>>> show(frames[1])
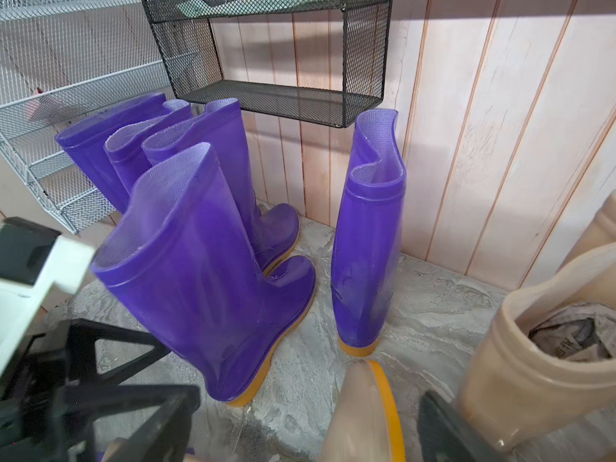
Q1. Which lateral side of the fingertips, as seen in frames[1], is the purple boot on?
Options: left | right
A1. left

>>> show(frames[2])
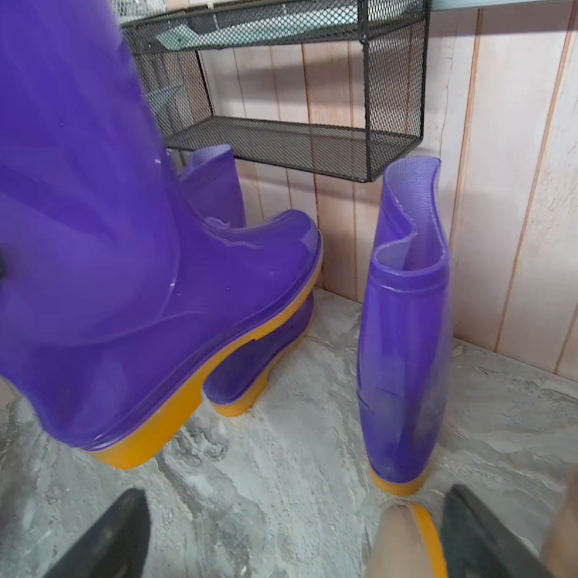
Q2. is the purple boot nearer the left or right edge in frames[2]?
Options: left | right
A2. right

